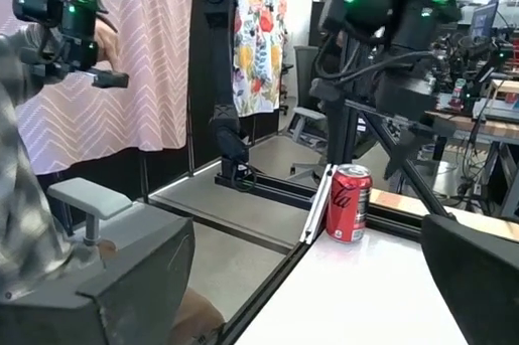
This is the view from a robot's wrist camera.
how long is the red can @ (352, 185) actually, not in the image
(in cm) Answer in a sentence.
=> It's 12.8 cm long.
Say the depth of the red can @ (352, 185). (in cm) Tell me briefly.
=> Maybe 50.5 cm.
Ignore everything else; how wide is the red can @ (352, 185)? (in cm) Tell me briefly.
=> Close to 6.4 cm.
